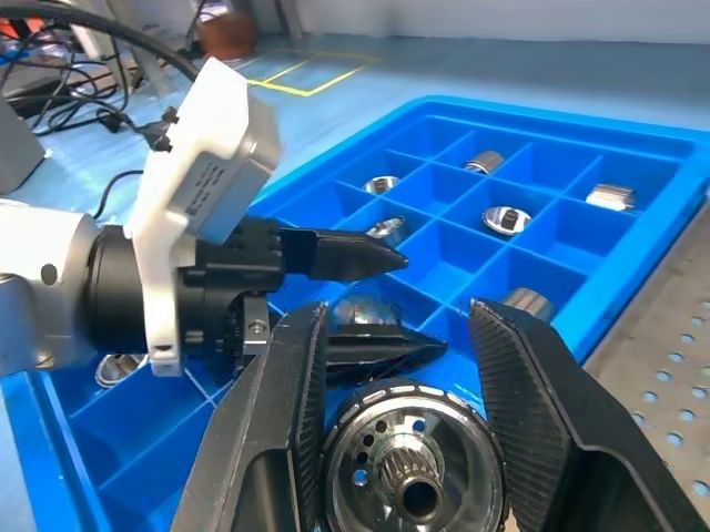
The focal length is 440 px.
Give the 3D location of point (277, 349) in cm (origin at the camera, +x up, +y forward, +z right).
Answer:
(-1.5, 7.6, -1.2)

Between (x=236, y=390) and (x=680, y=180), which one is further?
(x=680, y=180)

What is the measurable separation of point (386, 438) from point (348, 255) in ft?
0.520

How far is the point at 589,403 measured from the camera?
6.4 centimetres

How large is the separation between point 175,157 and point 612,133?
0.267 m

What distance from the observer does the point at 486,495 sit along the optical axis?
78 millimetres

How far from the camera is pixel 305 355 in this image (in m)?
0.076

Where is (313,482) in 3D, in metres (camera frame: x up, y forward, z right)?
(-0.035, 0.071, -0.006)

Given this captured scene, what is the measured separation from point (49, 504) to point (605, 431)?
192 millimetres

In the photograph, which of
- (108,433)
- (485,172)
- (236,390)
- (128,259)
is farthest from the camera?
(485,172)

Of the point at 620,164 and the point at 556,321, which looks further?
the point at 620,164

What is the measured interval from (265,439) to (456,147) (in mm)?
320

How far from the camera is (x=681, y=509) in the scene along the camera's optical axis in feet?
0.173

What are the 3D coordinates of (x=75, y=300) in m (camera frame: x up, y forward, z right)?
(-0.012, 0.155, -0.097)

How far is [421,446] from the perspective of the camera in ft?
0.266

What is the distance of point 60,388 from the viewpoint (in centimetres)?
22.1

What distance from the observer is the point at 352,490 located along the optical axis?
0.079m

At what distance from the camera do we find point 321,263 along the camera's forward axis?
0.234m

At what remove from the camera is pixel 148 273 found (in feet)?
0.493

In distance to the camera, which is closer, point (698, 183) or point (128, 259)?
point (128, 259)

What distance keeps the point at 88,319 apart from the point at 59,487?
67 mm

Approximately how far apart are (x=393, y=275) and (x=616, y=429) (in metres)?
0.190

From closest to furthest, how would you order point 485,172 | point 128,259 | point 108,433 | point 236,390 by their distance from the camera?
point 236,390
point 128,259
point 108,433
point 485,172
